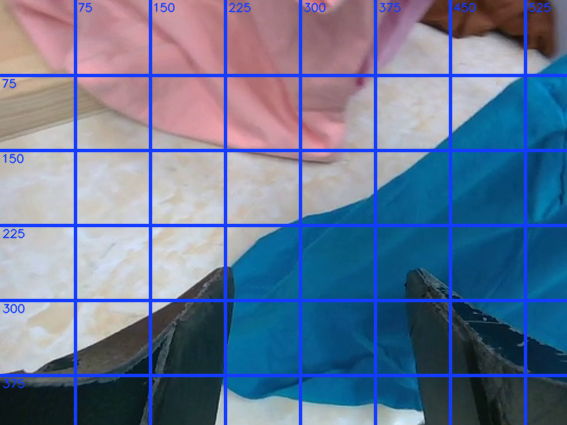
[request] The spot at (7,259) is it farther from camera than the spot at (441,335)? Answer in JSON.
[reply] {"result": true}
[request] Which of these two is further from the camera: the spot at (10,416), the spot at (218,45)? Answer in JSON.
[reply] {"result": "spot at (218,45)"}
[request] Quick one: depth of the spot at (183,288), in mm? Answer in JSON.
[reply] {"result_mm": 414}
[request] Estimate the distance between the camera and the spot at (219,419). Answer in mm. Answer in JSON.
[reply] {"result_mm": 361}
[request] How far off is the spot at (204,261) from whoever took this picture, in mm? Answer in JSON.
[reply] {"result_mm": 431}
